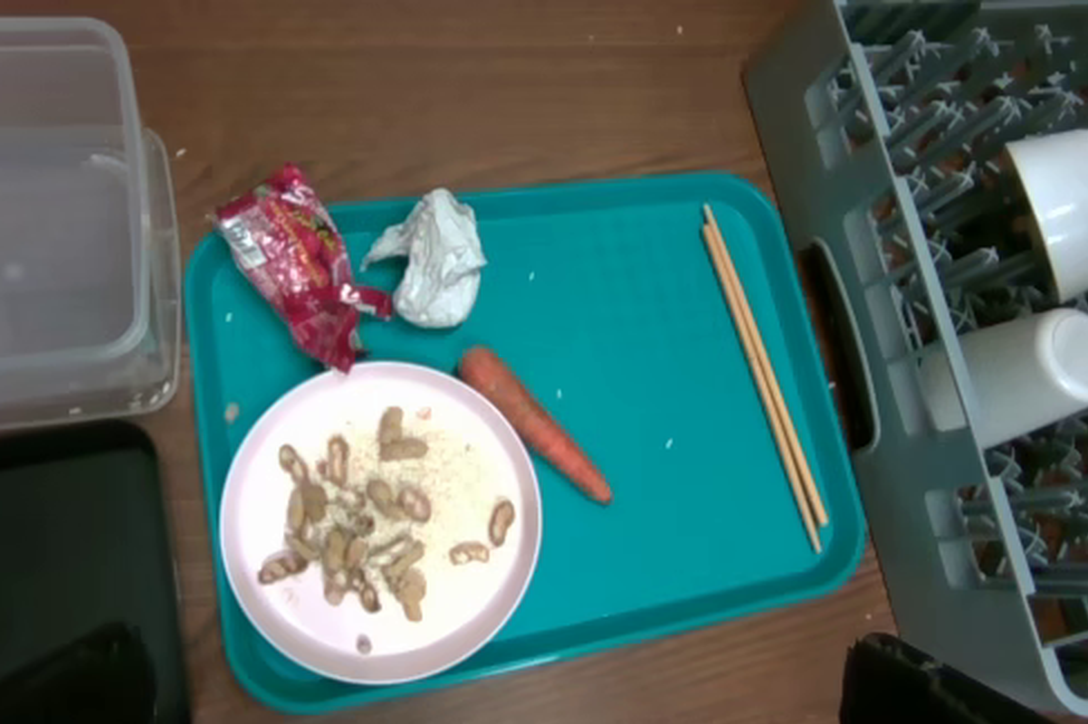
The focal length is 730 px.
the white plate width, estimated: 0.19 m
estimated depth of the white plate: 0.42 m
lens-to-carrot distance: 0.45 m
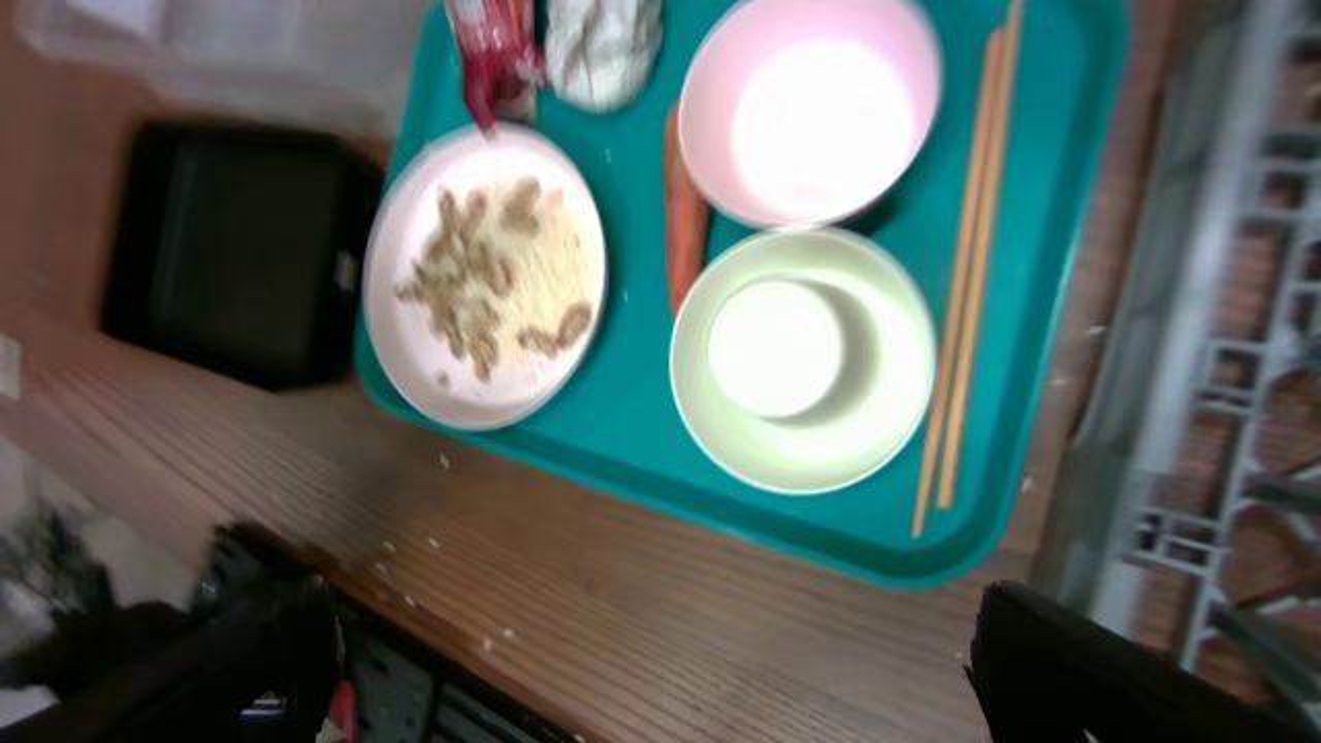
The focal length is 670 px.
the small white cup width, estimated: 0.05 m
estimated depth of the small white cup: 0.27 m
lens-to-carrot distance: 0.35 m
